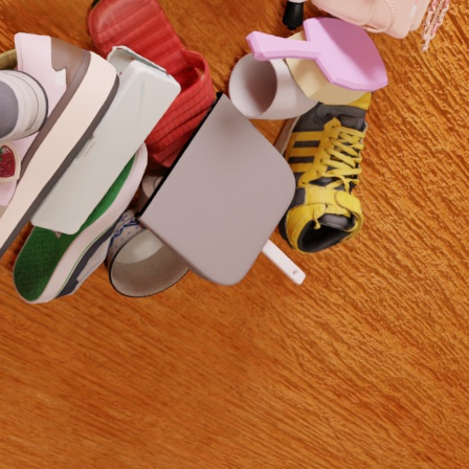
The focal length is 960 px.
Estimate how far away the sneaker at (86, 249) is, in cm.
106.1
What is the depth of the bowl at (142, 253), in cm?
113.1
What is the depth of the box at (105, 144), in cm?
95.8
